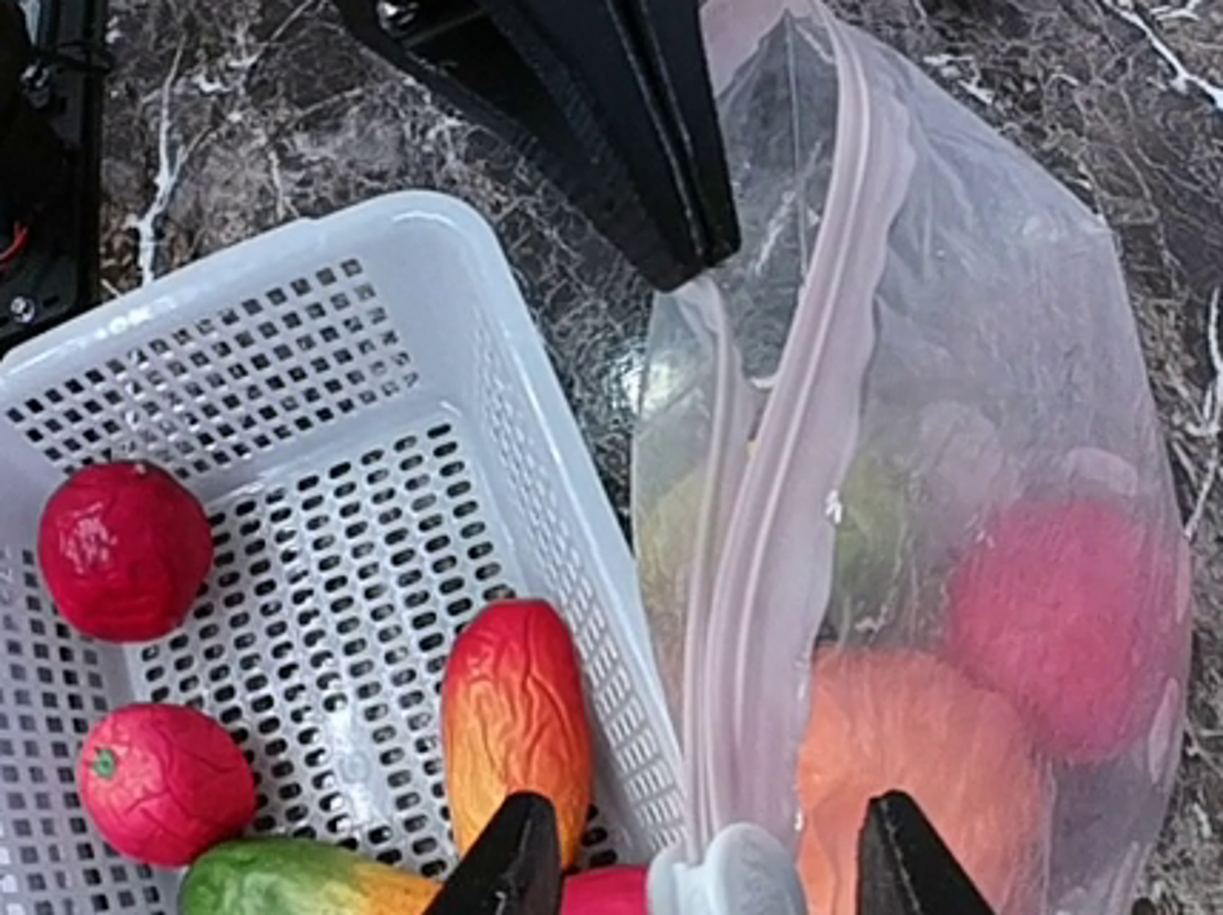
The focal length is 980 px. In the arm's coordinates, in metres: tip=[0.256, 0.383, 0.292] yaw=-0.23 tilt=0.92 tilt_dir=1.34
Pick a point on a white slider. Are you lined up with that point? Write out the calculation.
White slider: at (725, 902)
Spot straight below the gripper: (709, 836)
Error right in the picture ≈ 0.002 m
Error up in the picture ≈ -0.006 m
Picture right, in the arm's axes = (cos(yaw), sin(yaw)) = (cos(-0.23), sin(-0.23)) = (0.974, -0.228)
Picture up, in the arm's axes = (-sin(yaw), cos(yaw)) = (0.228, 0.974)
Move = error right · picture right + error up · picture up = 0.002 · (0.974, -0.228) + (-0.006) · (0.228, 0.974) = (0.001, -0.006) m
Target = tip + move = (0.256, 0.383) + (0.001, -0.006) = (0.257, 0.377) m
Distance to move = √(0.001² + (-0.006)²) = 0.006 m
Lined up (within 0.02 m)? 0.006 < 0.02, so yes
